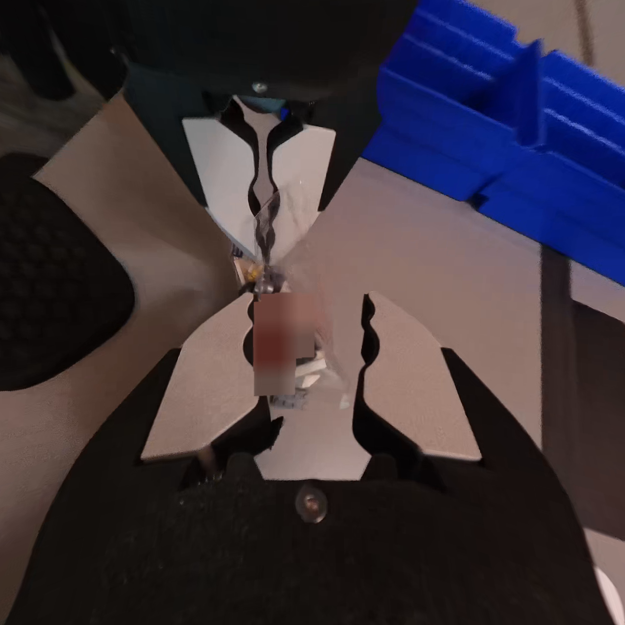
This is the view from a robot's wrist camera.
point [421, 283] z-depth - 31 cm
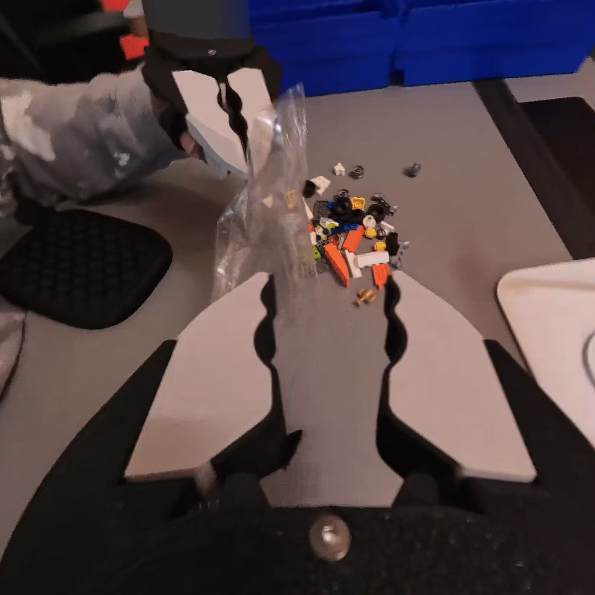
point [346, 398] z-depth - 28 cm
